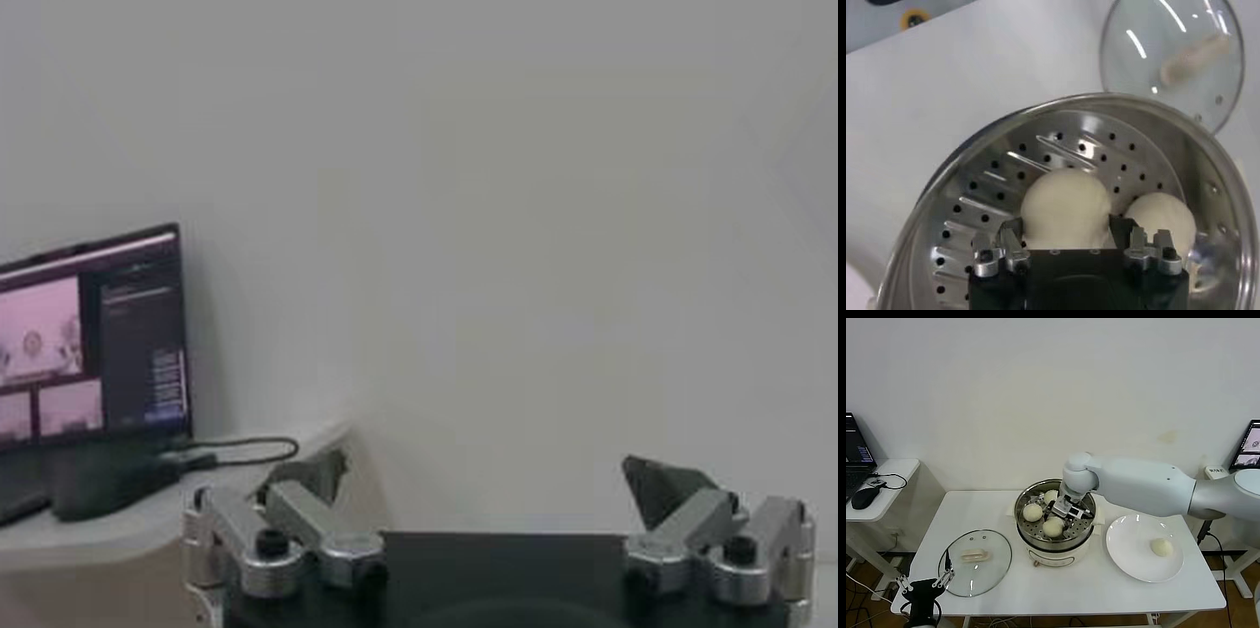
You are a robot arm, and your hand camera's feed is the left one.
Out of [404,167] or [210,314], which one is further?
[210,314]

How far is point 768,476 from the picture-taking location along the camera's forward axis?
67.4cm

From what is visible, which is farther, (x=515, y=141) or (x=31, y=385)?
(x=31, y=385)

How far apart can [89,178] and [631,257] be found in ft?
2.291

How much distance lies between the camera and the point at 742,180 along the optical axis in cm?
66.7

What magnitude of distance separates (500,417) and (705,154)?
0.342 metres

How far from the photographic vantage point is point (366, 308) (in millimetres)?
816

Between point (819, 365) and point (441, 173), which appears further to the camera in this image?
point (441, 173)

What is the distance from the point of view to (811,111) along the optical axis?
2.105 ft

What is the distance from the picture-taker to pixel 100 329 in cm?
91.1

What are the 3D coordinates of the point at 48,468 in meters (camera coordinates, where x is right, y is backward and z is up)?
(-0.392, -0.778, -0.164)

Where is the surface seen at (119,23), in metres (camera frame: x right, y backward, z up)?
(-0.383, -0.917, 0.373)

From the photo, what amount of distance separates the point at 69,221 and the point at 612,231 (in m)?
0.704

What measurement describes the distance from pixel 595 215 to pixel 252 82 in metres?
0.441

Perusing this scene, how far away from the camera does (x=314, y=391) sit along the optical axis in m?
0.844

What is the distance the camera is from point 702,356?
0.689 m

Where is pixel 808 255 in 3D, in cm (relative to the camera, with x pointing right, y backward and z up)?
(36.9, -64.9, 5.5)

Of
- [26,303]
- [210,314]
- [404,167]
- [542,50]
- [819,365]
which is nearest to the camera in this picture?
[819,365]

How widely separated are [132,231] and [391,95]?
389mm

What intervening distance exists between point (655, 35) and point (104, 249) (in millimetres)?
700

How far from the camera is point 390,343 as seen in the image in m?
0.807

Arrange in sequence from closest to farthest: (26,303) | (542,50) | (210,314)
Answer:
(542,50) → (210,314) → (26,303)

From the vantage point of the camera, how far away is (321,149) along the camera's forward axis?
82.7cm
